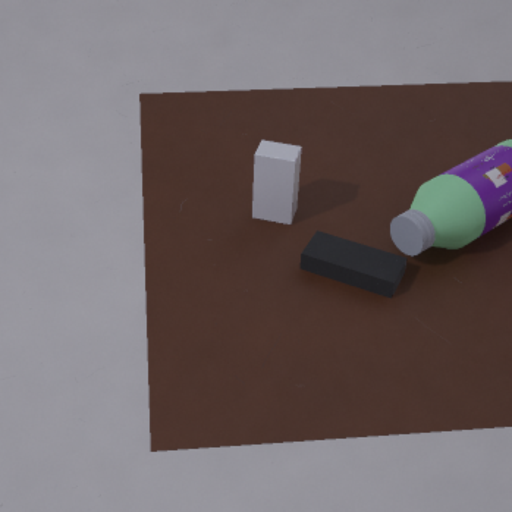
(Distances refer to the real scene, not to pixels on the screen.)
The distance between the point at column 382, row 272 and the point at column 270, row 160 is 11.4 centimeters.
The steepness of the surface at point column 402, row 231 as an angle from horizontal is 90 degrees.
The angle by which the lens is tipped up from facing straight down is 51 degrees.
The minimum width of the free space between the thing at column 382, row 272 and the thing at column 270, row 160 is 2.9 centimeters.
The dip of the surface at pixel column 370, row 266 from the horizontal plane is 1 degree.
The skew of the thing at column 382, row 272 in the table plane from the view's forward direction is 67 degrees.
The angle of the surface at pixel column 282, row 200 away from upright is 0 degrees.
